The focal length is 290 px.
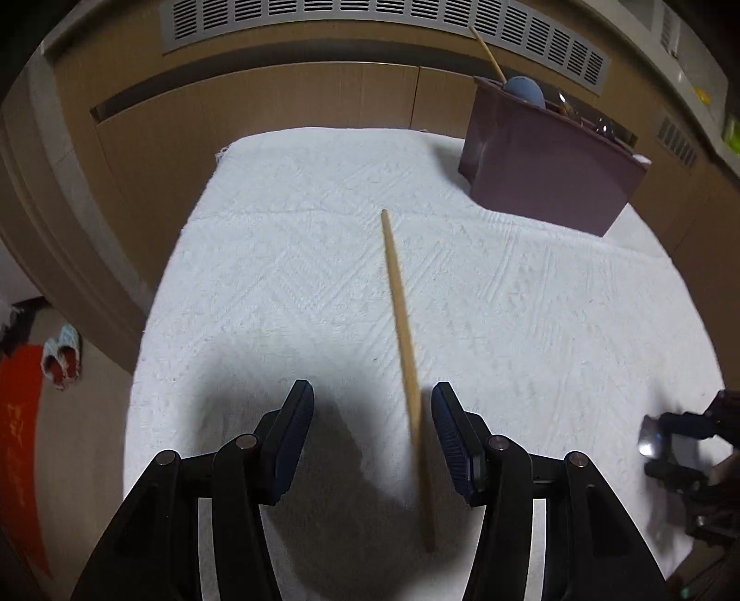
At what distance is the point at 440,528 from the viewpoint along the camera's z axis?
9.3 cm

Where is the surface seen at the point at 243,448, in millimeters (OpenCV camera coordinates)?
(-38, 40, 72)

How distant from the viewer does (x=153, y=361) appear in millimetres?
121

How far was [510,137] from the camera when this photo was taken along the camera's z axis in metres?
0.16

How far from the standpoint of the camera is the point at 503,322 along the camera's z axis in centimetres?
15.4

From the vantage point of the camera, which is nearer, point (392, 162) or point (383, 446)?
point (383, 446)

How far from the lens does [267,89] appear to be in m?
0.23

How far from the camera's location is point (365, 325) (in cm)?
14.6

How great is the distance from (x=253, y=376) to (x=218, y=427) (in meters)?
0.03

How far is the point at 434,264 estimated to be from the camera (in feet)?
0.57

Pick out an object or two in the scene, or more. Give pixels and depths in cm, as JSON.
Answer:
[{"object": "chopstick", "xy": [403, 333], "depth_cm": 14.5}]

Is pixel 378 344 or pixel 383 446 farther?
pixel 378 344

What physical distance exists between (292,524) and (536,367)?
5.73 inches

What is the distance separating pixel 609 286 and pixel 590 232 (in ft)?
0.25

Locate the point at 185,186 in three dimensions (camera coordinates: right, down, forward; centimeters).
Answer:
(-26.5, -17.9, 31.4)

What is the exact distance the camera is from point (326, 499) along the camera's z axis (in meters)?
0.10

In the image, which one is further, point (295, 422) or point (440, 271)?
point (440, 271)

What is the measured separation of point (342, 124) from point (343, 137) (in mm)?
39
